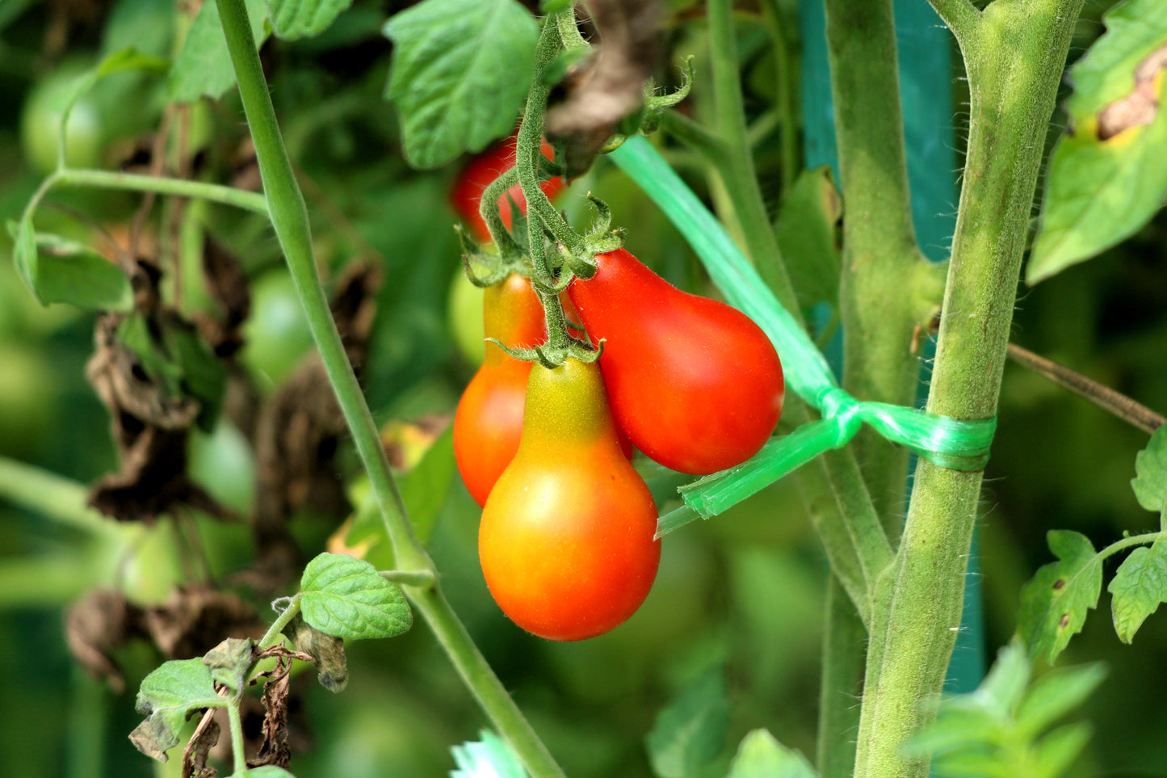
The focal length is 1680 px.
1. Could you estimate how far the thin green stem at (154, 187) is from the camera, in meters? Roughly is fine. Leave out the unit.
0.34
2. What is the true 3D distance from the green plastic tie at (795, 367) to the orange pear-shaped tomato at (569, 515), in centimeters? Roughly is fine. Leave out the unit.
6
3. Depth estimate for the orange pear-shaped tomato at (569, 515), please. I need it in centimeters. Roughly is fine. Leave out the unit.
28
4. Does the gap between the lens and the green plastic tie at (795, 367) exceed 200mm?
yes
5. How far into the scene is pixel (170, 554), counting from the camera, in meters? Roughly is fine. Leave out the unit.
0.47
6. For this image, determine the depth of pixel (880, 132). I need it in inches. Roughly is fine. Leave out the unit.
13
